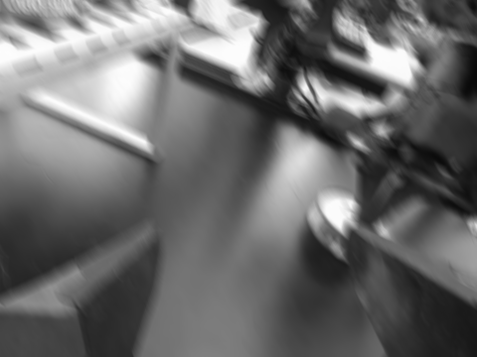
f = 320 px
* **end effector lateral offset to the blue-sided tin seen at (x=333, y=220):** right by 0.105 m
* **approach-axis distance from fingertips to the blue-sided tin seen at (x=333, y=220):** 0.215 m
